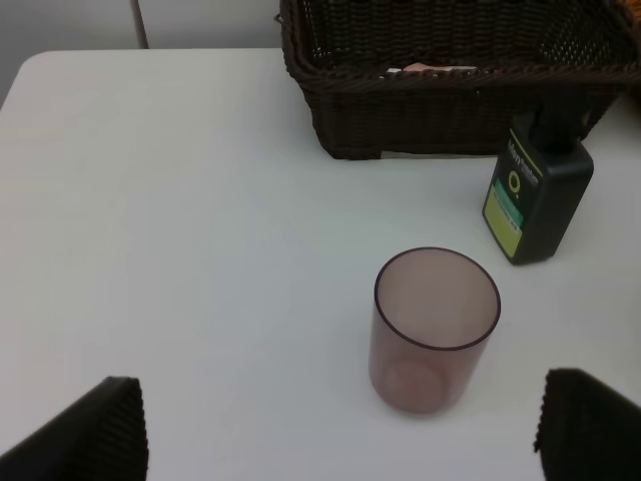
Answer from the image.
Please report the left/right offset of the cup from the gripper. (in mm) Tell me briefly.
About 67 mm to the right, I think.
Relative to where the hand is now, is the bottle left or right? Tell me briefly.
Should be right.
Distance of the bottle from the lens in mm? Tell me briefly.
About 391 mm.
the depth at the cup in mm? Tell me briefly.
379 mm or so.
